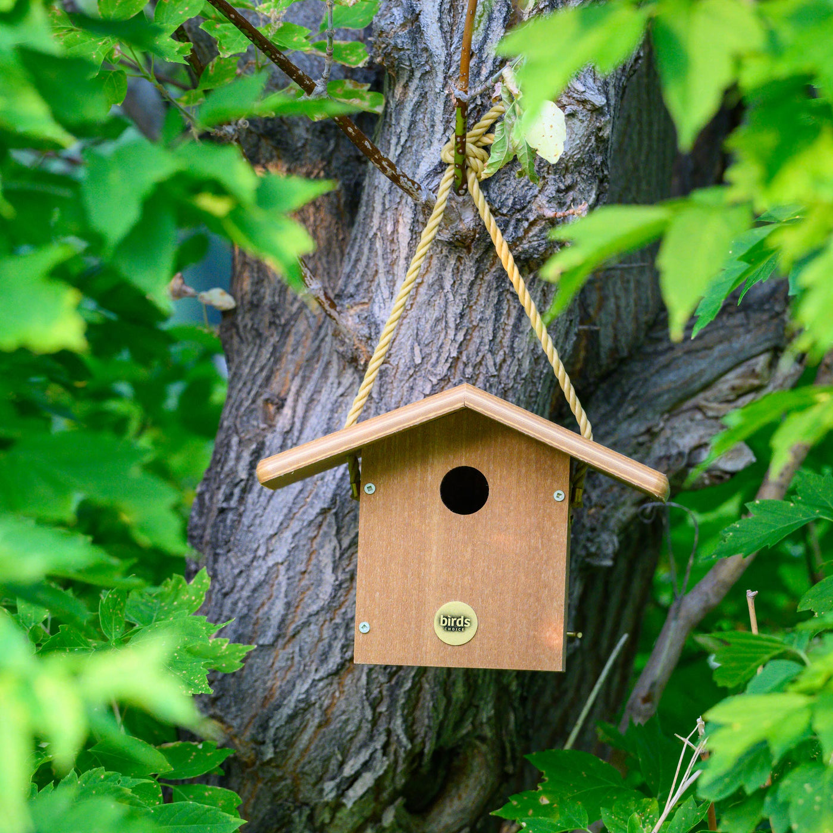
<question>Of pixel [323, 162] and the twisted rope at pixel [514, 277], which one is farther from the camera? Answer in a sentence.</question>
<answer>Pixel [323, 162] is more distant.</answer>
<question>Depth to the birdhouse at pixel [460, 528], please. Use millimeters. A rough figure will do. Answer in a sentence.</question>
<answer>I'd estimate 695 millimetres.</answer>
<question>Please compute the straight-line distance between the twisted rope at pixel [514, 277] and the rope knot at pixel [475, 143]. Use millimeters. A rough figure will do. Tell me briefly.</question>
<answer>Approximately 87 millimetres.</answer>
